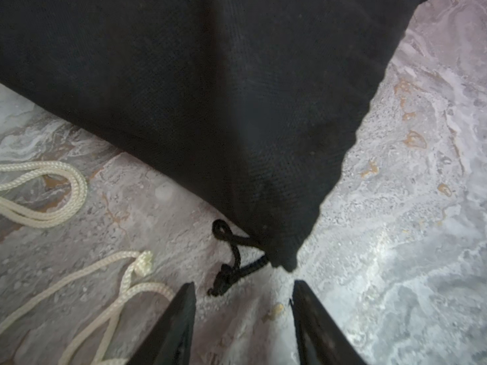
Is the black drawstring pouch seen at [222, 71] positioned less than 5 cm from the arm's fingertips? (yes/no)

No

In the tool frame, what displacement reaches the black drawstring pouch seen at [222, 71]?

Left by 0.8 cm, up by 8.0 cm, forward by 1.8 cm

